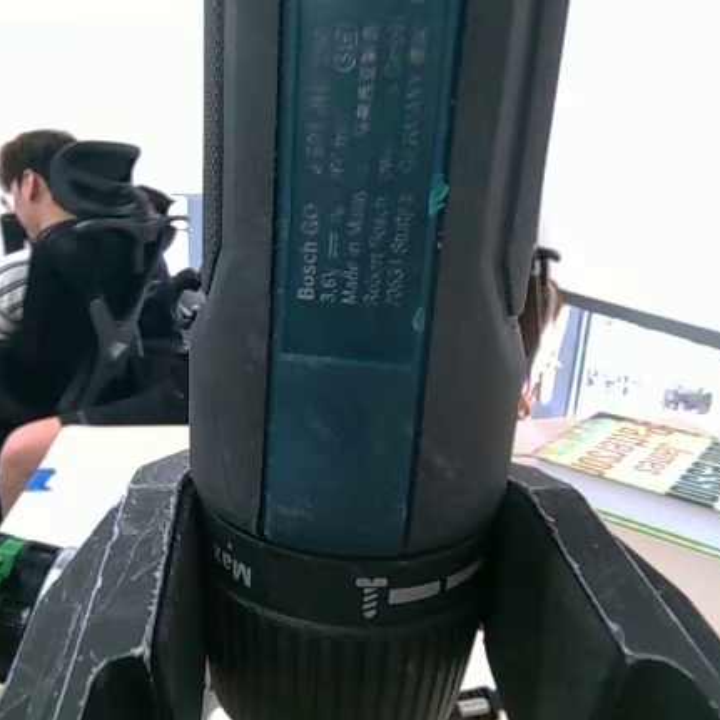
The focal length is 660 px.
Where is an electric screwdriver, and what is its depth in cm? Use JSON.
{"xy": [360, 354], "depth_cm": 6.2}
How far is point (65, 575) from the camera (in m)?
0.064
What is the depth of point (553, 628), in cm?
6.6
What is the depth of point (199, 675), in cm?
7.3
